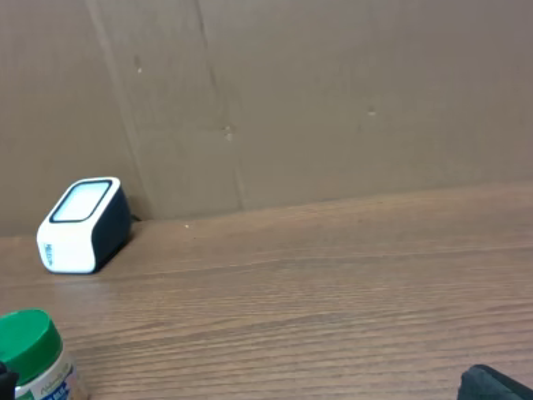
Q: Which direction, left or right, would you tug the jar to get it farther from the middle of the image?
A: left
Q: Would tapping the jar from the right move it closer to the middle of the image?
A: no
